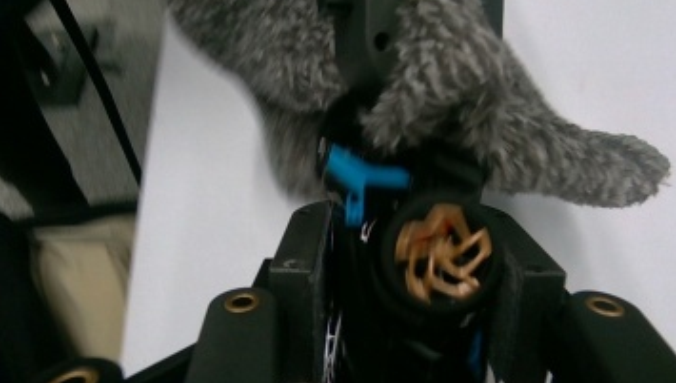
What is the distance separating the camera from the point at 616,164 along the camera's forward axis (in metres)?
0.102

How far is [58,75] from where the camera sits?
3.796ft

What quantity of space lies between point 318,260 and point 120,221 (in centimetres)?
31.0

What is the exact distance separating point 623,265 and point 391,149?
0.542ft

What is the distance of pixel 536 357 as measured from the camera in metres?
0.068

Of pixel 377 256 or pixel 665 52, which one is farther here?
pixel 665 52

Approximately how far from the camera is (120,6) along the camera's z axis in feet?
4.381

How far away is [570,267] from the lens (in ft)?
0.616

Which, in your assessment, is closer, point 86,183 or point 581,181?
point 581,181

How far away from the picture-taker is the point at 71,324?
10.81 inches

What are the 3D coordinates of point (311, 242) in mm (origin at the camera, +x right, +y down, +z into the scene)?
(-5, 10, 78)

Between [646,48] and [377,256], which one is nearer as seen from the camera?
[377,256]

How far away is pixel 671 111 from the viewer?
0.771 feet

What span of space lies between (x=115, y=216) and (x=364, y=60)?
1.207 ft

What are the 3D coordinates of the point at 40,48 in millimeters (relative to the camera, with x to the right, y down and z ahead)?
(-805, -387, 1162)

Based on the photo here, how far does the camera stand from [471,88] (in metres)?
0.073

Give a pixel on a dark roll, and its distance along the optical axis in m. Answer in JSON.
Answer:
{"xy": [438, 256], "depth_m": 0.073}
